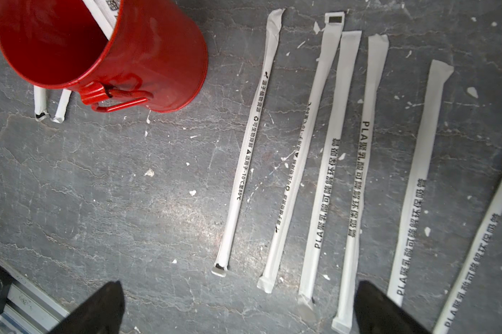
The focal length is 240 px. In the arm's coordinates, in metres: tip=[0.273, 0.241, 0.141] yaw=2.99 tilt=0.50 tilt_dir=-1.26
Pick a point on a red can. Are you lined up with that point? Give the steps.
Red can: at (146, 68)
Where the gripper would land: (277, 213)
Error right in the image ≈ -0.078 m
Error up in the image ≈ 0.102 m
Image right, in the arm's axes = (cos(yaw), sin(yaw)) = (cos(2.99), sin(2.99)) = (-0.989, 0.151)
Image up, in the arm's axes = (-sin(yaw), cos(yaw)) = (-0.151, -0.989)
Move = error right × image right + error up × image up = -0.078 × (-0.989, 0.151) + 0.102 × (-0.151, -0.989) = (0.062, -0.113) m
New position = tip + move = (0.273, 0.241) + (0.062, -0.113) = (0.335, 0.128) m
Length of the move = √(0.062² + (-0.113)²) = 0.129 m
Lined up (within 0.02 m)? 0.129 ≥ 0.02, so no
